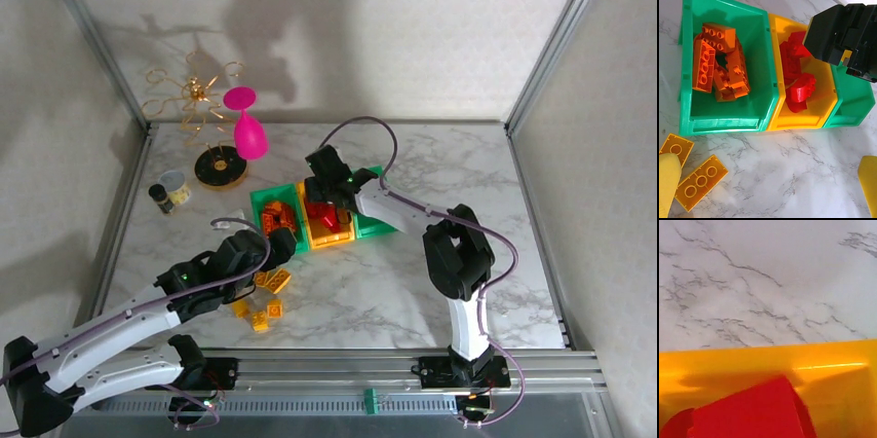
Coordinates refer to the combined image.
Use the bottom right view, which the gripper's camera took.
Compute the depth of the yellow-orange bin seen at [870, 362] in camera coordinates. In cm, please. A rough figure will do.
13 cm
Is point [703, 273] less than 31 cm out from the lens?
yes
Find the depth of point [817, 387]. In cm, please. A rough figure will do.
15 cm
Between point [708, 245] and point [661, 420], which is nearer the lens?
point [661, 420]
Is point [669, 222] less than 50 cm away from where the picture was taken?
yes
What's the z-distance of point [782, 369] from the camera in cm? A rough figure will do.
13 cm
